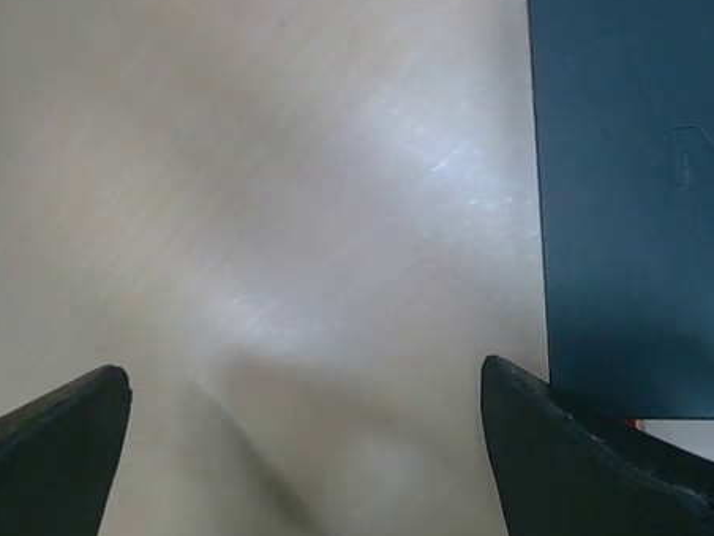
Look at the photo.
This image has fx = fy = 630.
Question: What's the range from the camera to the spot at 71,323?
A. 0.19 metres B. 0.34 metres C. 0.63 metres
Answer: A

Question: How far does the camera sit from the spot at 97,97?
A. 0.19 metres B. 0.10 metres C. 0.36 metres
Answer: A

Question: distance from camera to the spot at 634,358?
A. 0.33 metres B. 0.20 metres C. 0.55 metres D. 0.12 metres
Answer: D

